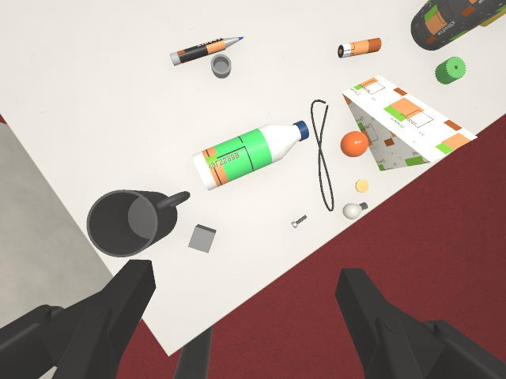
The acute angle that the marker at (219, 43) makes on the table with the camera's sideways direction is 22°.
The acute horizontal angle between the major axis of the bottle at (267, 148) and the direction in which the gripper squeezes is 26°.
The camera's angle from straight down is 6°.
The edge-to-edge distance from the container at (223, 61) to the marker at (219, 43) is 1.0 cm.
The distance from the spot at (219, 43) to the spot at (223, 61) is 2.6 cm.
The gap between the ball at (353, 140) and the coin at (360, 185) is 4.3 cm.
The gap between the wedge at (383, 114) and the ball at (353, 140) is 1.4 cm.
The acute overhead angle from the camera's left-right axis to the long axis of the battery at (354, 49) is 14°.
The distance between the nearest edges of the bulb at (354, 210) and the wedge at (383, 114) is 6.7 cm.
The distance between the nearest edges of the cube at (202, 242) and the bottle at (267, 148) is 5.6 cm.
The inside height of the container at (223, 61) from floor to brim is 1.3 cm.
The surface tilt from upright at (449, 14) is 4°.
